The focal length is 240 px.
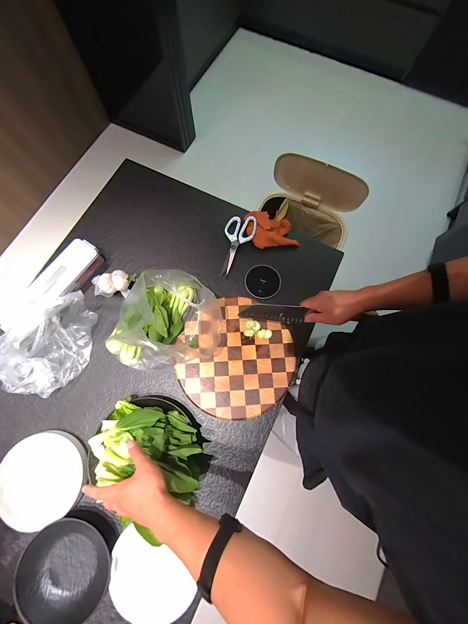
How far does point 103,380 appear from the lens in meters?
0.657

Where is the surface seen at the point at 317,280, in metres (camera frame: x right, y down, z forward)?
(0.261, -0.097, 0.762)

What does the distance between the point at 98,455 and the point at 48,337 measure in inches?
12.99

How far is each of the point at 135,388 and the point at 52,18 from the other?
2068 millimetres

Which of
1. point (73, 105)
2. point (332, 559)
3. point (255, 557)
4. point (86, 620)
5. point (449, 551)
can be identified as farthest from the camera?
point (73, 105)

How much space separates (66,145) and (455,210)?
9.307ft

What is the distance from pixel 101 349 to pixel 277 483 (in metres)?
1.154

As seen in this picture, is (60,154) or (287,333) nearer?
(287,333)

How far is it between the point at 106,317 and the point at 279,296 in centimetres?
50.3

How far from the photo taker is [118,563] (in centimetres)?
54.4

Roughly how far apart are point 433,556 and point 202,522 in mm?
312

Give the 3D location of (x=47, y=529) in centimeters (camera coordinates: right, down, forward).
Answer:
(-42.4, 49.5, 55.3)

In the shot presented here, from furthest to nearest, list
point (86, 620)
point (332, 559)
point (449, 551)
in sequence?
point (332, 559)
point (86, 620)
point (449, 551)

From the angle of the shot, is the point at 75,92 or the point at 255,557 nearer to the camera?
the point at 255,557

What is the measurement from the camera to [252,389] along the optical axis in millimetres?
633

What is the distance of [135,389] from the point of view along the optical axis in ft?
2.137

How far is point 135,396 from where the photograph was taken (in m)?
0.636

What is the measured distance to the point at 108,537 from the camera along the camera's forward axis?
21.86 inches

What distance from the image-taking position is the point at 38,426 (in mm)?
622

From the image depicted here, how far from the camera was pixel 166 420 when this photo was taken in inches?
22.99

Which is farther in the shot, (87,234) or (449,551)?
(87,234)

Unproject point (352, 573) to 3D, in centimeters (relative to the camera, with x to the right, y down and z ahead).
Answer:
(51.0, 112.7, 104.8)

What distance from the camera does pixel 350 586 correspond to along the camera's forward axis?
1.025 metres
